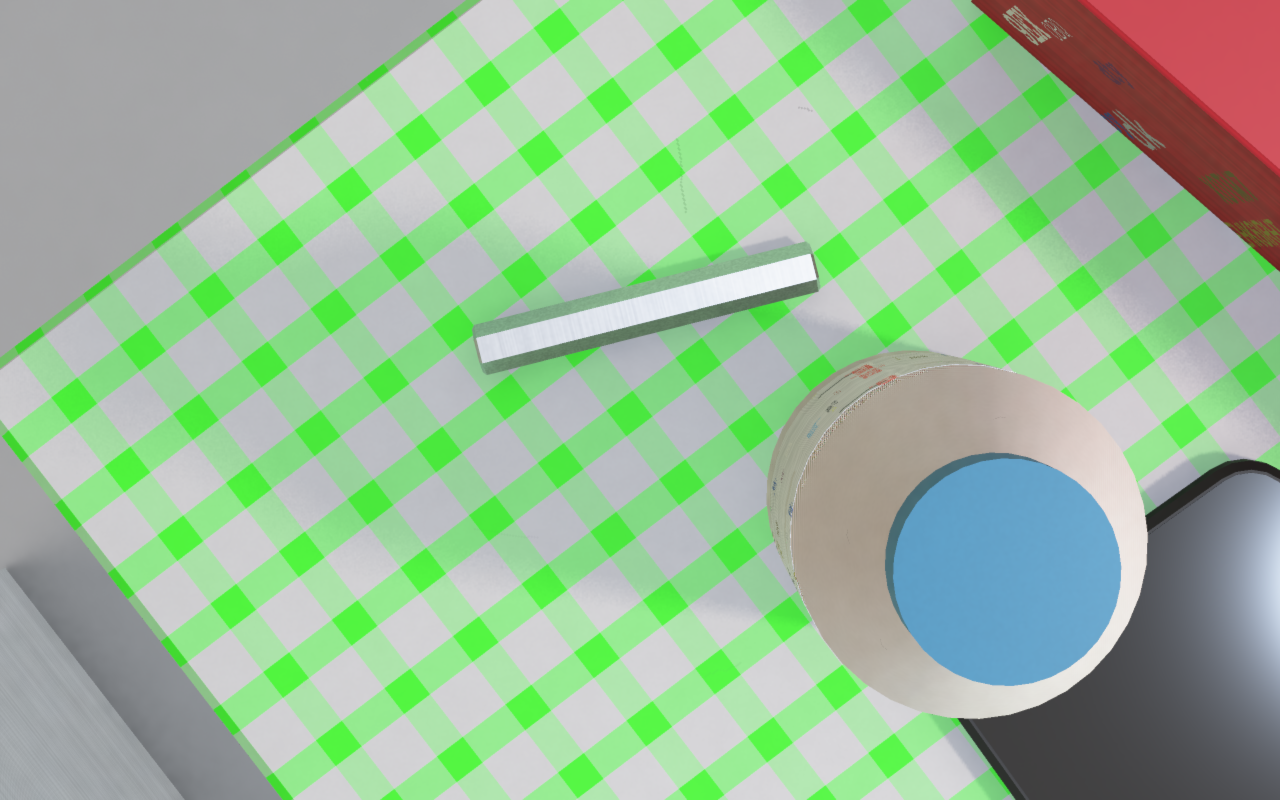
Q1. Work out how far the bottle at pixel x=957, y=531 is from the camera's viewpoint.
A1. 39.8 centimetres

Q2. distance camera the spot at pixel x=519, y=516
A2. 53.6 centimetres

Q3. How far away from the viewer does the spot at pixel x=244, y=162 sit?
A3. 136.9 centimetres

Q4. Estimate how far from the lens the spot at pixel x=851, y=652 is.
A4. 43.6 centimetres

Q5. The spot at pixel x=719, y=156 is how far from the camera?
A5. 53.3 centimetres

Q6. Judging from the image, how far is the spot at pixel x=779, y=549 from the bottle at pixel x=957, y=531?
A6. 11.1 centimetres

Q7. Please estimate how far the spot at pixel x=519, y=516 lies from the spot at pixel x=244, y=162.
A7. 85.7 centimetres

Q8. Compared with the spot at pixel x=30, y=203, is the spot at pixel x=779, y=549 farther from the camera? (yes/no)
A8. no

